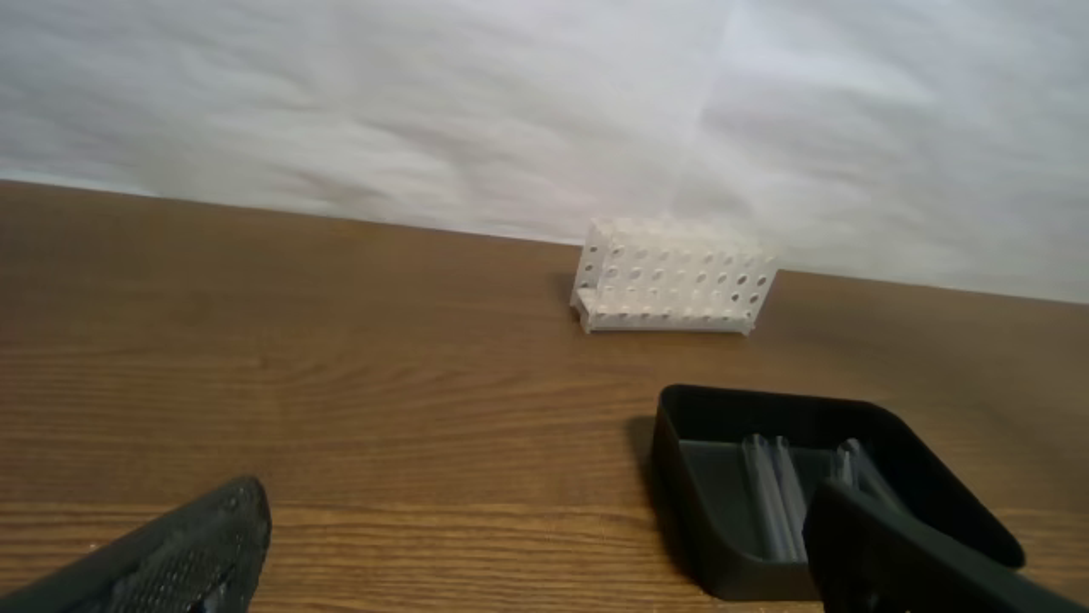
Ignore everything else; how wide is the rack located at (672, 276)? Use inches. 4 inches
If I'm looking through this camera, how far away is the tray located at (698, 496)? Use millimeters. 301 millimeters
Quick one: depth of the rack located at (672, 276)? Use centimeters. 49 centimeters
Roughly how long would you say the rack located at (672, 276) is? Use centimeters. 18 centimeters
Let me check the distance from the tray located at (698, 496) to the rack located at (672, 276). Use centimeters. 24 centimeters
